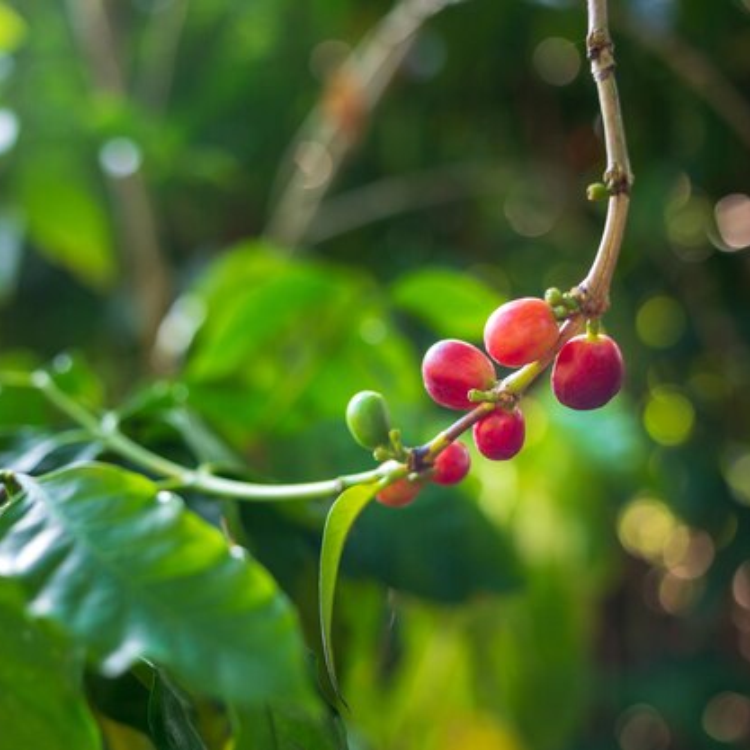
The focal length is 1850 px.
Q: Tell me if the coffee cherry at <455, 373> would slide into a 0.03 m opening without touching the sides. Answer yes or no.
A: Yes
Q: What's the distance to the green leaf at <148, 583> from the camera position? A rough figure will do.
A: 0.35 m
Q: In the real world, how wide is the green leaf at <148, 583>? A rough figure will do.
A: 0.03 m
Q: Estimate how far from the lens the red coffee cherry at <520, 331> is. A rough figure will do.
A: 0.35 m
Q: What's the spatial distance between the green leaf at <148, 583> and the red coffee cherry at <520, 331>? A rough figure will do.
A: 0.08 m
